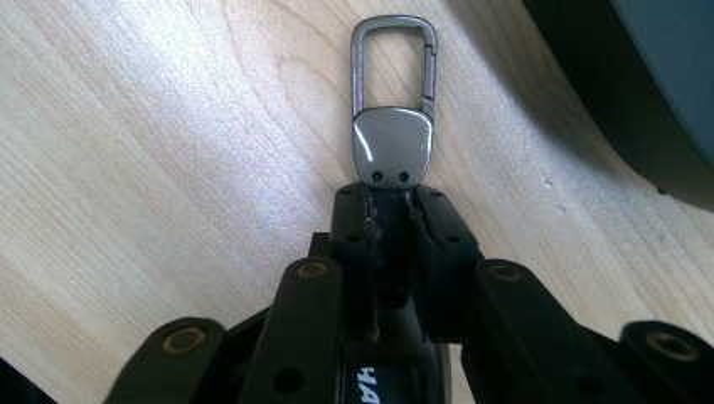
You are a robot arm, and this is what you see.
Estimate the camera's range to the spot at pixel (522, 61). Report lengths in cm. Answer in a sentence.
From where the picture was taken, the spot at pixel (522, 61) is about 9 centimeters away.

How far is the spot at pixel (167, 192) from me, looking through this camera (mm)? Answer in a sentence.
Seen from the camera, the spot at pixel (167, 192) lies at a depth of 106 millimeters.

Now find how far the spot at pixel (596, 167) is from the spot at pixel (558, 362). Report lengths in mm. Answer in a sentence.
The Euclidean distance from the spot at pixel (558, 362) to the spot at pixel (596, 167) measures 73 millimeters.

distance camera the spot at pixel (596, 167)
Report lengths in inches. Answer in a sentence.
The range from the camera to the spot at pixel (596, 167) is 4 inches.

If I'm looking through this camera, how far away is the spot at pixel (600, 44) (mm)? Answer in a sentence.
The camera is separated from the spot at pixel (600, 44) by 75 millimeters.

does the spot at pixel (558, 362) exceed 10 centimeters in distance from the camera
No

